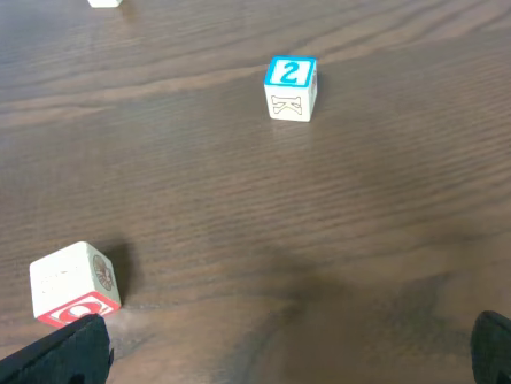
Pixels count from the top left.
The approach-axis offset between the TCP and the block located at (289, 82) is 0.175 meters.
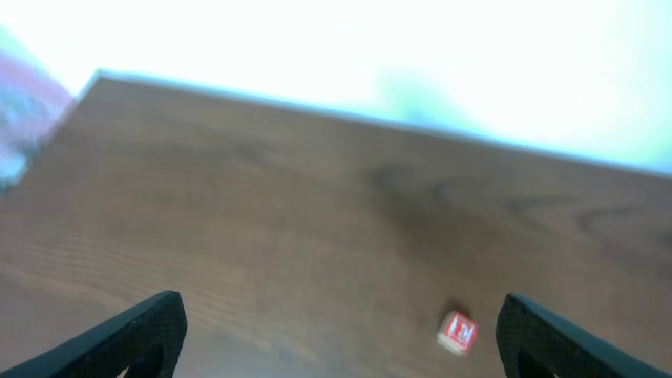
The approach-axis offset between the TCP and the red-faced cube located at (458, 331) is 0.198 meters.
